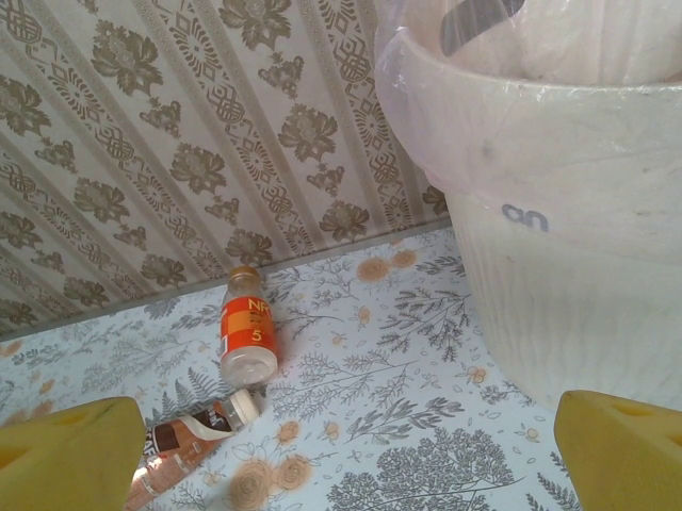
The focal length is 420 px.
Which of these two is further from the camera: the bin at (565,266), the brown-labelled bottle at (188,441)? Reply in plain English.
That's the brown-labelled bottle.

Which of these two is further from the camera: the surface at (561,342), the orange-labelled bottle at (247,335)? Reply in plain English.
That's the orange-labelled bottle at (247,335).

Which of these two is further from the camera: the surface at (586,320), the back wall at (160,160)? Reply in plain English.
That's the back wall at (160,160).

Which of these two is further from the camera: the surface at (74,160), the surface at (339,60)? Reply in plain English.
That's the surface at (74,160).

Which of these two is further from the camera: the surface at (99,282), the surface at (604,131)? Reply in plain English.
That's the surface at (99,282).

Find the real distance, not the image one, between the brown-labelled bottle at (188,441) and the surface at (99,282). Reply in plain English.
Roughly 35.9 cm.

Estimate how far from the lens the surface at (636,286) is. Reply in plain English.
18.2 cm from the camera.

